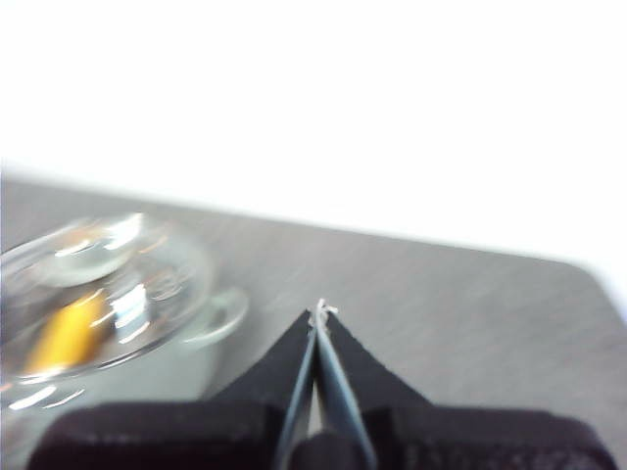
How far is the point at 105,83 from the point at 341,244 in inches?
20.79

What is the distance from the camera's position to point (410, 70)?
0.687m

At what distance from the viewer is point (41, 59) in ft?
2.708

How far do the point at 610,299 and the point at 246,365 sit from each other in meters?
0.597

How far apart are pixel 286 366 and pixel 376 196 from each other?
0.746m

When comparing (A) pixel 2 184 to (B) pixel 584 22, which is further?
(A) pixel 2 184

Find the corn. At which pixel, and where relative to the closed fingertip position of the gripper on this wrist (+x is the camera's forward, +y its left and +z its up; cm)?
(67, 334), offset (31.9, 25.9, -7.7)

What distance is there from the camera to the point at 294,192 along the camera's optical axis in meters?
0.855

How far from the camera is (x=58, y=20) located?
776mm

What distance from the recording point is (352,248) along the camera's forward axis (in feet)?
2.596

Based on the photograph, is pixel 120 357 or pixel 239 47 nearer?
pixel 120 357

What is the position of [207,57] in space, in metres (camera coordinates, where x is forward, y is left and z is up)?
(0.752, 0.193, 0.299)

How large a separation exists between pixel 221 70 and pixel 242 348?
47.4 cm

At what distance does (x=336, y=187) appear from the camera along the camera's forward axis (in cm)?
83.1

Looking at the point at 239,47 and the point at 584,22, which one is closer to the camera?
the point at 584,22

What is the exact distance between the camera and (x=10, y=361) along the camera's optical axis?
1.512 ft

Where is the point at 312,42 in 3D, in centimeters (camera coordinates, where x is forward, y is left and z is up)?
(69.8, 1.5, 30.1)

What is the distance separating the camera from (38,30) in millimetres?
795
